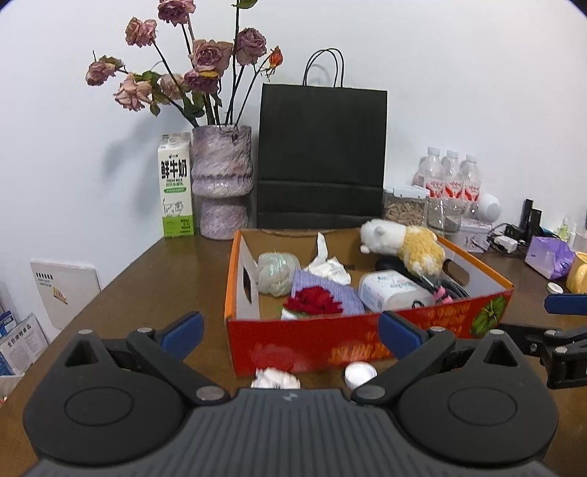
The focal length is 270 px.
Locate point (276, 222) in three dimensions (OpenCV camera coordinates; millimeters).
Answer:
(-29, -47, 560)

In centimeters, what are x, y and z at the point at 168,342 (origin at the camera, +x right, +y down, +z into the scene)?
(-5.3, 4.1, 10.4)

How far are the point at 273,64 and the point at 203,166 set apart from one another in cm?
24.7

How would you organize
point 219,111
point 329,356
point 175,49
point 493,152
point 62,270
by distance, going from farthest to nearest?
point 62,270, point 493,152, point 175,49, point 219,111, point 329,356

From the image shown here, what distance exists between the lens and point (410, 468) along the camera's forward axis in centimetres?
3.4

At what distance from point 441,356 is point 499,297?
25.7 centimetres

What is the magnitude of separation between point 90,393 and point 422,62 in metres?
0.791

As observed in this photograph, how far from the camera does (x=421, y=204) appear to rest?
550mm

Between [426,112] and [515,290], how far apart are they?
46.8cm

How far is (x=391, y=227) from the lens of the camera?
390mm

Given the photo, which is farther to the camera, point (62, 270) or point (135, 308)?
point (62, 270)

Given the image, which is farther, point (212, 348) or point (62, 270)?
point (62, 270)

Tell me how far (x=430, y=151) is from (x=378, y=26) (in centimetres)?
34.7

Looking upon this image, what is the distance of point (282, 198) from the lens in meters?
0.547

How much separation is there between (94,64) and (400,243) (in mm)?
654

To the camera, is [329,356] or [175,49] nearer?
[329,356]

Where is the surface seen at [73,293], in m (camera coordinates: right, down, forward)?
(-0.814, 0.180, 0.777)

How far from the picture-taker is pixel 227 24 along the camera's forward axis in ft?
1.636

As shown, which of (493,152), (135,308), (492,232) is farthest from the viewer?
(492,232)

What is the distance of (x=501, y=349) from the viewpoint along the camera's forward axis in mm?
71

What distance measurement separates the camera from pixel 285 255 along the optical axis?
37.0 cm

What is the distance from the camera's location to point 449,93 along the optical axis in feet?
1.796

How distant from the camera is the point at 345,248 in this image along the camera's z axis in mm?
447
